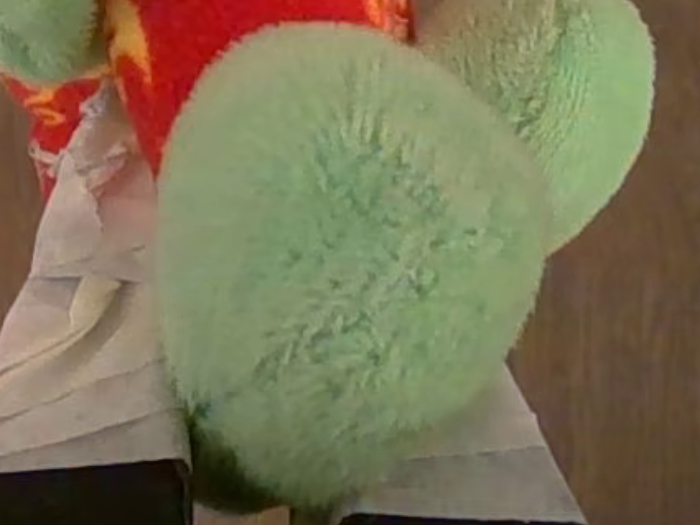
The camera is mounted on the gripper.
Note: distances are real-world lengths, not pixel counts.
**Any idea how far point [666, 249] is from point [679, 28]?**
Roughly 6.3 in

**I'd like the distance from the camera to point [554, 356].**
Roughly 29.2 in

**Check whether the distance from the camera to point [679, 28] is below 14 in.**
No

